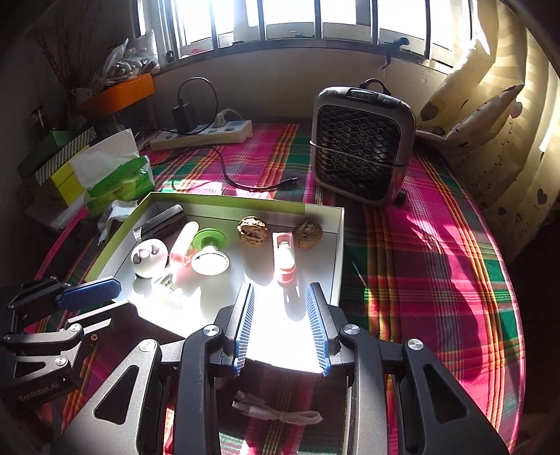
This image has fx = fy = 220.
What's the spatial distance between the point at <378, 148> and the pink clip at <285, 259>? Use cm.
14.5
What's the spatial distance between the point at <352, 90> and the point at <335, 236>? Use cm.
15.9
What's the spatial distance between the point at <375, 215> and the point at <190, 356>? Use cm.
23.6
